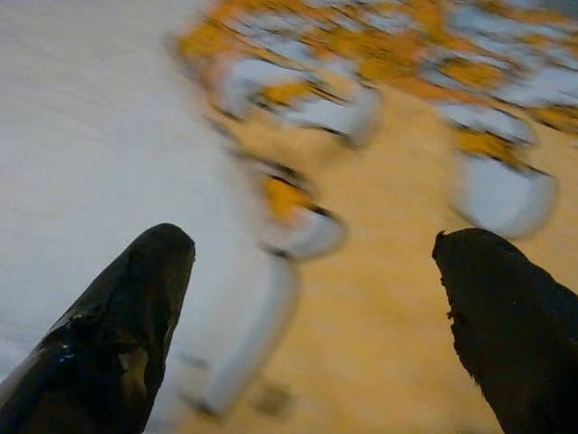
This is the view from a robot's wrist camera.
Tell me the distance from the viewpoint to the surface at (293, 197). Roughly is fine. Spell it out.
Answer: Thirty-one centimetres
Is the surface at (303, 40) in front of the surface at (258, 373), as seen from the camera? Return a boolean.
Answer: False
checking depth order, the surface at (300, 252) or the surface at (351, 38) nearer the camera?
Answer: The surface at (300, 252)
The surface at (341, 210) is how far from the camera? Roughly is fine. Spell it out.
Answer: Twenty-six centimetres
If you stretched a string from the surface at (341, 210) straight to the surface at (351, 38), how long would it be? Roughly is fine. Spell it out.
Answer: Fifty-five centimetres
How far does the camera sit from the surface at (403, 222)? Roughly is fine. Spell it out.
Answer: Twenty-five centimetres
